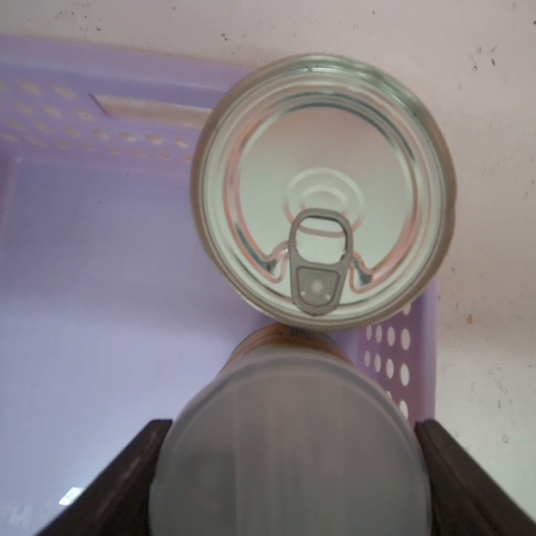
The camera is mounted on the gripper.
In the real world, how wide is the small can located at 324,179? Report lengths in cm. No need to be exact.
9 cm
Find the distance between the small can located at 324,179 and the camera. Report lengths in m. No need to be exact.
0.10 m
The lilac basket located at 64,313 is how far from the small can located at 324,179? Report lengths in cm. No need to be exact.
19 cm
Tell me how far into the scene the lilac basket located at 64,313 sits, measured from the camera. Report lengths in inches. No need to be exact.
8 in
